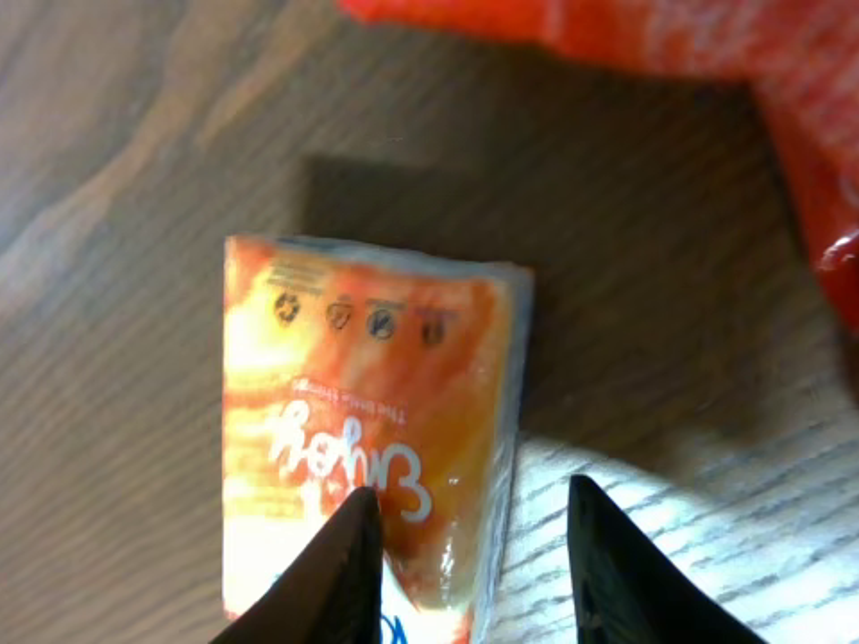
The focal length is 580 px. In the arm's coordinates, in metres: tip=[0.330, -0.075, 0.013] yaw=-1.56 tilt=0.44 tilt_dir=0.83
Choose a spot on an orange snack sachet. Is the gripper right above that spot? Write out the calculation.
Orange snack sachet: pixel (376, 333)
Going straight down, the gripper lands at: (458, 532)
Gap right in the picture: about -0.012 m
Gap up in the picture: about 0.032 m
Picture right, in the arm's axes = (cos(yaw), sin(yaw)) = (cos(-1.56), sin(-1.56)) = (0.011, -1.000)
Picture up, in the arm's axes = (-sin(yaw), cos(yaw)) = (1.000, 0.011)
Move = gap right * picture right + gap up * picture up = -0.012 * (0.011, -1.000) + 0.032 * (1.000, 0.011) = (0.032, 0.012) m
New position = tip + move = (0.330, -0.075) + (0.032, 0.012) = (0.362, -0.063) m
Distance to move = sqrt(0.032^2 + 0.012^2) = 0.034 m
Lined up (within 0.02 m)? 0.034 >= 0.02, so no
